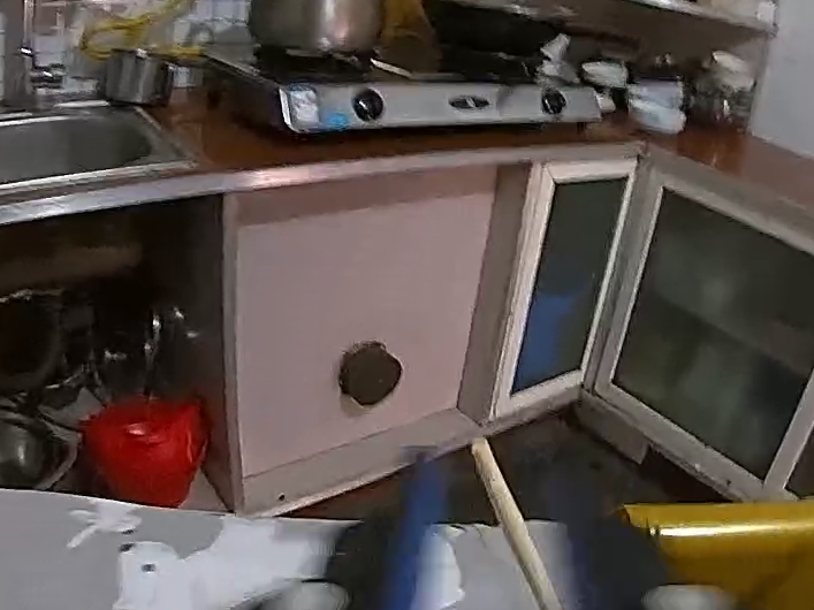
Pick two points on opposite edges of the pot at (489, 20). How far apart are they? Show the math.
True size ~ 28.3 cm
Edge pixels: (424, 13), (565, 27)
Apparent size = sqrt((565 - 424)**2 + (27 - 13)**2) = 142 px
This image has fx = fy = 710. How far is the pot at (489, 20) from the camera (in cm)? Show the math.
Depth = focal length * true size / apparent size = 710 * 28.3 / 142 = 141.5 cm
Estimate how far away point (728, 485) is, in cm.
146.1
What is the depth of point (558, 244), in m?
1.442
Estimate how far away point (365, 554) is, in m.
0.092
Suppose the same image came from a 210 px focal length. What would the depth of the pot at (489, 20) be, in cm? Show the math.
Depth = focal length * true size / apparent size = 210 * 28.3 / 142 = 41.9 cm
